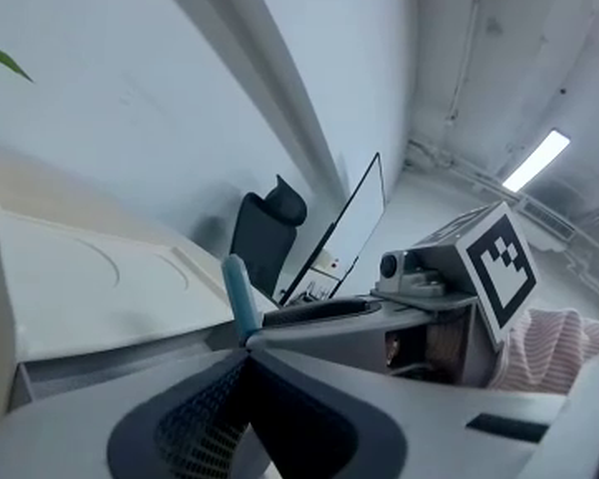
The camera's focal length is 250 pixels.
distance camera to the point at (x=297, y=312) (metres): 0.20
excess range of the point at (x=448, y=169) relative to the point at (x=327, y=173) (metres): 1.68
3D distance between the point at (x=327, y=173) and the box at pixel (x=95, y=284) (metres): 1.78
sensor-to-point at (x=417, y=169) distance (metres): 4.03
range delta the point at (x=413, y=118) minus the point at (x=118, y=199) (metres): 2.30
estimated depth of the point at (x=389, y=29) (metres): 1.30
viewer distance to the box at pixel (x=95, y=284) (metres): 0.15
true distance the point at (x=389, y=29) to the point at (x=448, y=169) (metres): 2.74
